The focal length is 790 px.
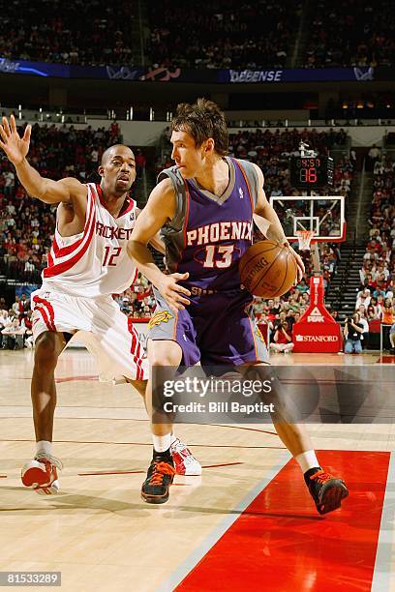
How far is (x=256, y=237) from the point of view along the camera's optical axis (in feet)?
63.2

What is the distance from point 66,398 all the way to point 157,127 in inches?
832

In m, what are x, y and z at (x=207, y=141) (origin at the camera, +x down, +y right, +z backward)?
(-0.77, 0.05, -3.94)

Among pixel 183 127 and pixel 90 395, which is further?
pixel 90 395

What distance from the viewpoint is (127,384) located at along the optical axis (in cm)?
1118

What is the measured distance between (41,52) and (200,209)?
28075mm

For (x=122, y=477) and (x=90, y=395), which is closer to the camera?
(x=122, y=477)

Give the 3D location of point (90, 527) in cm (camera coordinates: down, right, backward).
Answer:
(100, -46, -340)

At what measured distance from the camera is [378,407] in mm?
8281

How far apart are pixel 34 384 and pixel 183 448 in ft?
3.42

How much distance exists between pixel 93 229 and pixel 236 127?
25.1 meters

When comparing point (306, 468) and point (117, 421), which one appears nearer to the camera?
point (306, 468)

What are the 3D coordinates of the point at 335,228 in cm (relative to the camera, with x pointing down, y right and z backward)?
(-171, 350, -2002)

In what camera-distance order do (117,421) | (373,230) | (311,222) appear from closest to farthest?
(117,421) → (311,222) → (373,230)

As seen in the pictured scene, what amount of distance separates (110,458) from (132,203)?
1.66 metres

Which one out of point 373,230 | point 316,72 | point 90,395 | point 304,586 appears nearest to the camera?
point 304,586

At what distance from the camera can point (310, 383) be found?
1054 centimetres

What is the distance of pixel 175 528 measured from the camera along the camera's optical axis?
340cm

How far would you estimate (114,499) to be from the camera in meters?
3.97

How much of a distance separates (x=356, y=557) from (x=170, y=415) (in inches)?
54.2

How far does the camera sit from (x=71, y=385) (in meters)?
10.2

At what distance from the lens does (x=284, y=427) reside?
3.79m

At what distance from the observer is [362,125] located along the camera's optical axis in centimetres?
2789
